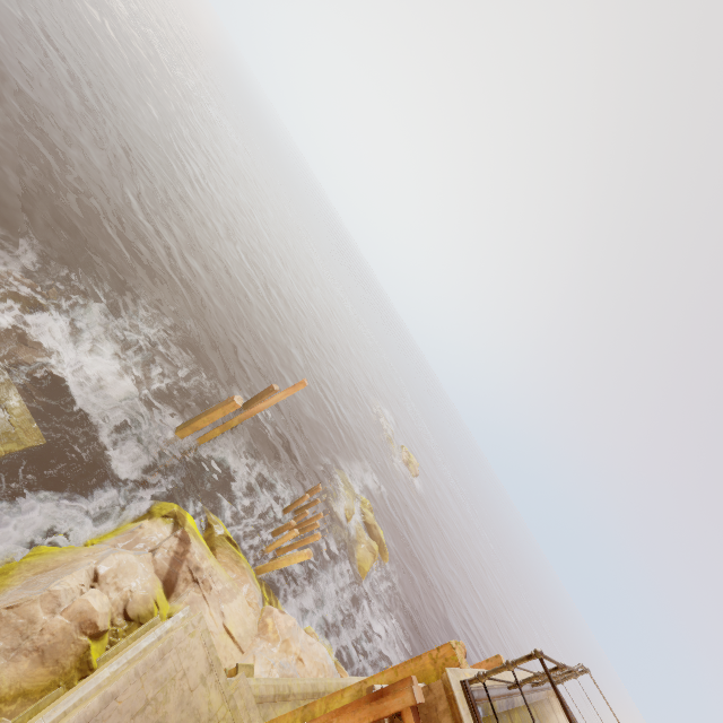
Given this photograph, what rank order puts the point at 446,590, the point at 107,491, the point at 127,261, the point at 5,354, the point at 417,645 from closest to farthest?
the point at 5,354 → the point at 107,491 → the point at 127,261 → the point at 417,645 → the point at 446,590

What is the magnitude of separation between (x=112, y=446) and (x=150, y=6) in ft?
318

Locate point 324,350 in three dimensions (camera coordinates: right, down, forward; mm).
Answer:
(-4605, -1346, 45344)

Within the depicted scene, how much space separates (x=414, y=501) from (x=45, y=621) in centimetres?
4160

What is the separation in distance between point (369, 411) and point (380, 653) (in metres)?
30.7

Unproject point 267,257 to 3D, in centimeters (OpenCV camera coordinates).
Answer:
(-1173, -1300, 4497)

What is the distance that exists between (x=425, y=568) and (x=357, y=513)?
580 inches

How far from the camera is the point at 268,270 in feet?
138

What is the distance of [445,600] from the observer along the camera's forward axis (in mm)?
34750

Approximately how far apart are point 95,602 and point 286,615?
6449 mm

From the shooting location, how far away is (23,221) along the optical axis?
14.0 m

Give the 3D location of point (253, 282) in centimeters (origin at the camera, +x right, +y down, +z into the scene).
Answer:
(-1040, -757, 3484)

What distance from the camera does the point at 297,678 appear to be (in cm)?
948

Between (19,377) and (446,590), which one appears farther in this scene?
(446,590)

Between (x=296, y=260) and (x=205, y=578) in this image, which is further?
(x=296, y=260)

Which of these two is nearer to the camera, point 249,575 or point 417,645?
point 249,575

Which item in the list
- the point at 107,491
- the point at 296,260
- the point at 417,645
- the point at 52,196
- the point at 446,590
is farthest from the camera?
the point at 296,260

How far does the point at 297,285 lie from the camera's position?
51.9m

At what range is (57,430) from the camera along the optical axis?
1080cm

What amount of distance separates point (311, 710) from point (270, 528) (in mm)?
12077

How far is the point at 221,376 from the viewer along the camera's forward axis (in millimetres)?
20734

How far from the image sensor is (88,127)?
74.1ft

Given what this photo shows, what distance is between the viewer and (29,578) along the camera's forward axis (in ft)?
23.8
